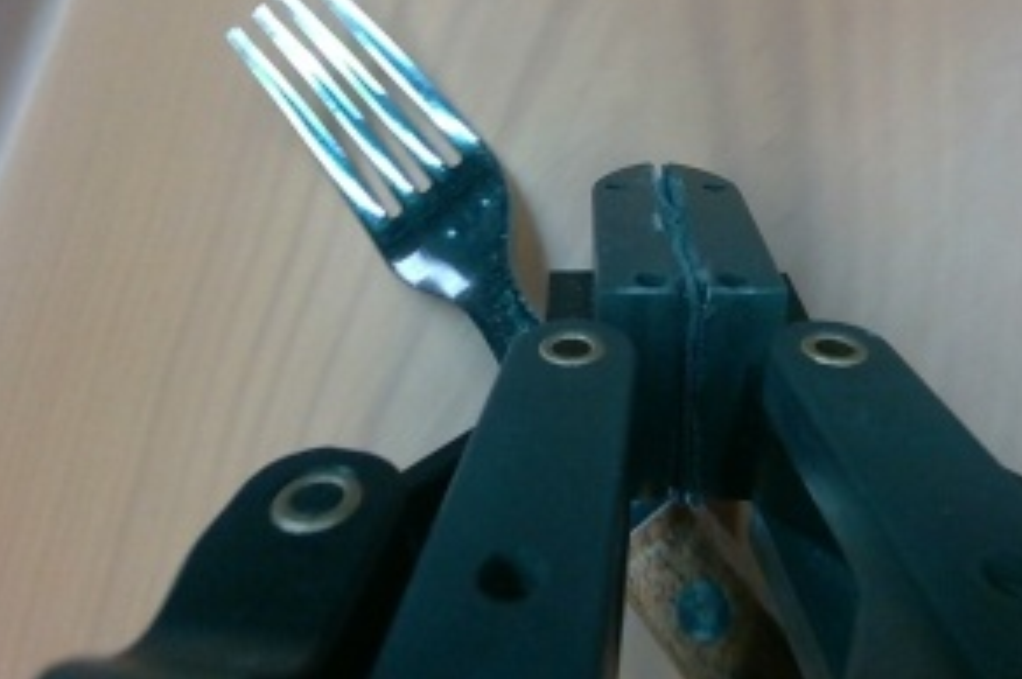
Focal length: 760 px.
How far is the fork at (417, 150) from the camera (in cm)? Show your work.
Physical span ≈ 2.5 cm
Edge pixels: (348, 201), (464, 117)
Span in pixels = √((464 − 348)² + (201 − 117)²) = 143 px
Depth = focal length × physical span / span in pixels = 760 × 2.5 / 143 = 13.3 cm
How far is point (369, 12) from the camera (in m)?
0.140
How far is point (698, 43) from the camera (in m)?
0.120
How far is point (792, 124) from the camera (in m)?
0.113
